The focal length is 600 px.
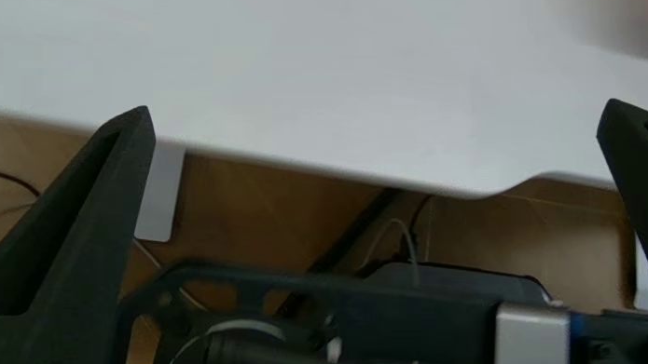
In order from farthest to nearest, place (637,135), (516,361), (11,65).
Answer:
(516,361)
(11,65)
(637,135)

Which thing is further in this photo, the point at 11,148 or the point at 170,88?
the point at 11,148

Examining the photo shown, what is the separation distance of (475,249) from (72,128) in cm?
85.0

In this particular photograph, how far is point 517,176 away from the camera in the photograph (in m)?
0.40

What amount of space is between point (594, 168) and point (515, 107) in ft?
0.23

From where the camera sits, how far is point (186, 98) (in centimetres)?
36.8

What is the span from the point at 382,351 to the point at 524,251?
0.79m

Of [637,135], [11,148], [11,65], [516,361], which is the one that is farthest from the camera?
[11,148]

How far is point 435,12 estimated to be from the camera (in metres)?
0.41

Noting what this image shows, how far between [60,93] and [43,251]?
0.971ft

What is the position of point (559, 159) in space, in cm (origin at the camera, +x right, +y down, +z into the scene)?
(16.4, -1.6, 41.2)

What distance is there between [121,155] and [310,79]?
11.46 inches

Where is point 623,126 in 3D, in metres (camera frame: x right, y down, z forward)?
(0.058, -0.011, 0.113)

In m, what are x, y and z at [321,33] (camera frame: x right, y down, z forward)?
(-0.002, -0.098, 0.394)

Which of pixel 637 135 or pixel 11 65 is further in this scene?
pixel 11 65

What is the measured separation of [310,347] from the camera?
0.37 m

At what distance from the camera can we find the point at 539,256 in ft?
3.59

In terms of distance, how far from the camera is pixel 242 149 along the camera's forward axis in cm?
37.0

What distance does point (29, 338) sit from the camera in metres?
0.07

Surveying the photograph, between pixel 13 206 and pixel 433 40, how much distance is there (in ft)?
2.83

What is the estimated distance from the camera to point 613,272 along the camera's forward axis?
1.11m

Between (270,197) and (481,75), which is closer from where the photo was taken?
(481,75)

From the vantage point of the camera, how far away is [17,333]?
72mm
